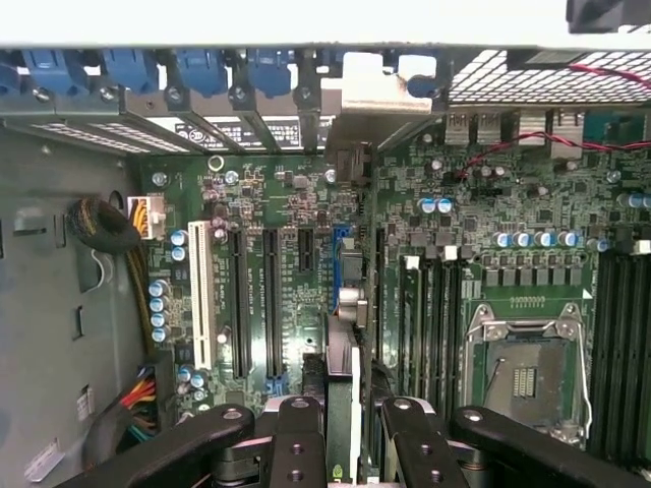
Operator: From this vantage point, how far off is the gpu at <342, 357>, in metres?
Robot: Depth: 0.136 metres.
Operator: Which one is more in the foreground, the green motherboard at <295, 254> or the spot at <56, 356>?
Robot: The spot at <56, 356> is nearer the lens.
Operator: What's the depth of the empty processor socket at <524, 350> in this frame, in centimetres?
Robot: I'd estimate 24.8 centimetres.
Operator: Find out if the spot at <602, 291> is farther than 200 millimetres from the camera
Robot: Yes.
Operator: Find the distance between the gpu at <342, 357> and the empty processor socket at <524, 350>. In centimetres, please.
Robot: My estimate is 16.5 centimetres.
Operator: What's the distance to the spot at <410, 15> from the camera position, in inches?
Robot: Around 3.3 inches.
